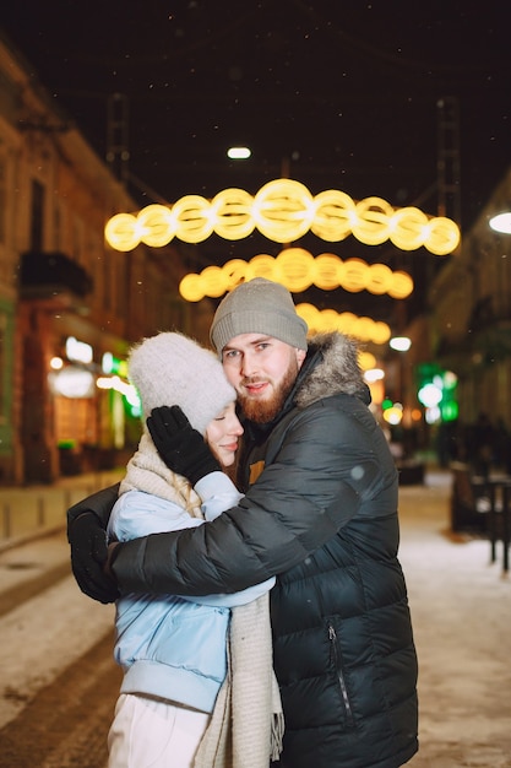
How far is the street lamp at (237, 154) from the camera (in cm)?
1150.8
